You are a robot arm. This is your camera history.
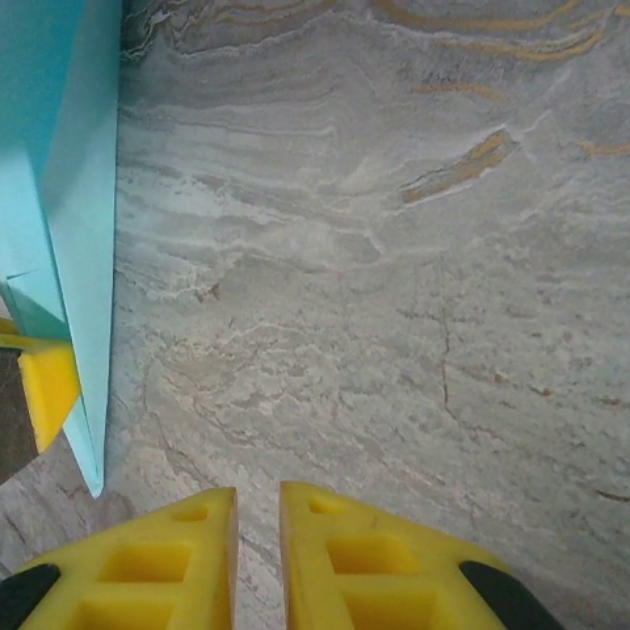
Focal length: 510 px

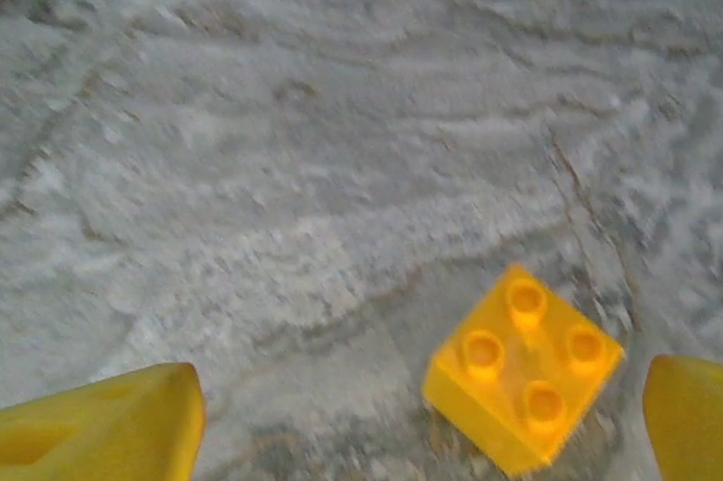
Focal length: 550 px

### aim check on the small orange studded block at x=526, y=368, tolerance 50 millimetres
yep

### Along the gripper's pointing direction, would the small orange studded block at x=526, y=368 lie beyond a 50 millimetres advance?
nope

